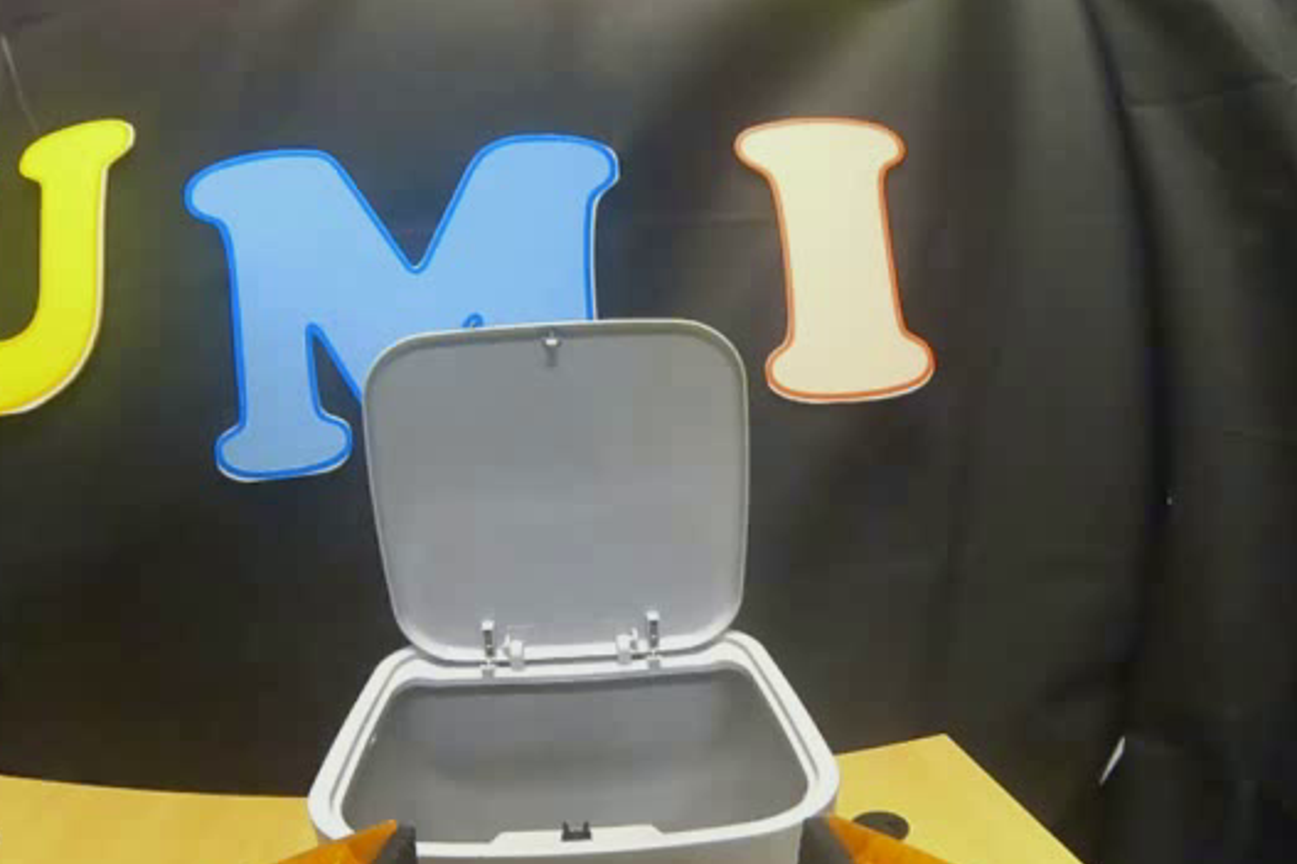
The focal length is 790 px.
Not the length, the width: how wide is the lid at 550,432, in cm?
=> 19.4
